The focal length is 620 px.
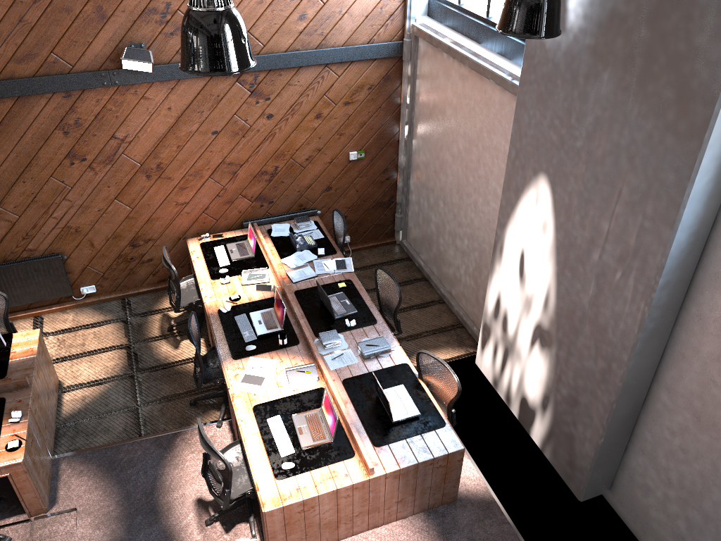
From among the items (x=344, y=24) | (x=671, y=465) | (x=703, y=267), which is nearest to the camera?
(x=703, y=267)

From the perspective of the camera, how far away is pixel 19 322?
25.2 ft

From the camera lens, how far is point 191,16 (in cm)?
345

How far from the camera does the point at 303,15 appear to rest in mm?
6989

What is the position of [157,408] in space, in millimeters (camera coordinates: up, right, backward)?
(-1446, -2134, -6559)

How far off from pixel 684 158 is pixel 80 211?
249 inches

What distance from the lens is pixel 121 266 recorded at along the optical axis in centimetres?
789

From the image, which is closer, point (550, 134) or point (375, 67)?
point (550, 134)

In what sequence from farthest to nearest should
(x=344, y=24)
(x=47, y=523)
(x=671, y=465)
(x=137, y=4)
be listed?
(x=344, y=24), (x=137, y=4), (x=47, y=523), (x=671, y=465)

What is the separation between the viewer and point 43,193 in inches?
277

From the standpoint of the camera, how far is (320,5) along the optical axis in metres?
7.00

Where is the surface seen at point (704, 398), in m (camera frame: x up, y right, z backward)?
(-0.90, 2.42, -4.39)

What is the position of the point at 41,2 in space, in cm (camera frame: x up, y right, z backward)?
(259, -309, -604)

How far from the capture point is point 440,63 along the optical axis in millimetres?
7047

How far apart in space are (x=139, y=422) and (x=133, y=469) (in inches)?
23.4

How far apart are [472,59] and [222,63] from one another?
3476 millimetres

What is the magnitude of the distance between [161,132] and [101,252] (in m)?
1.72

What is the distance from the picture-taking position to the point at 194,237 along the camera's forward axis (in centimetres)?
791

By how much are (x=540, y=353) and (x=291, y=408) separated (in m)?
2.30

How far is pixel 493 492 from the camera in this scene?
576 cm

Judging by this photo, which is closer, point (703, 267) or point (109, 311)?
point (703, 267)

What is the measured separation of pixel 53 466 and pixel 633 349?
17.3 ft

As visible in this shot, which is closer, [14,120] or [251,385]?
[251,385]
